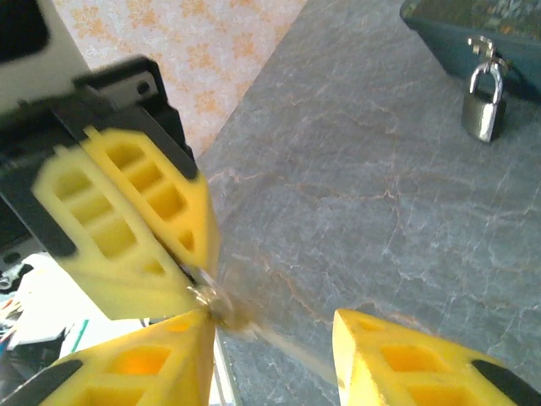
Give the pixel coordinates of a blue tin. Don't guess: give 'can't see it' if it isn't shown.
(482,25)

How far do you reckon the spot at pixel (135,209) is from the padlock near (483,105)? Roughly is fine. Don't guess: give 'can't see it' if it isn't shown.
233 mm.

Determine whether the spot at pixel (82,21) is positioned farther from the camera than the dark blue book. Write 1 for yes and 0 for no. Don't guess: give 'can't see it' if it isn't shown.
can't see it

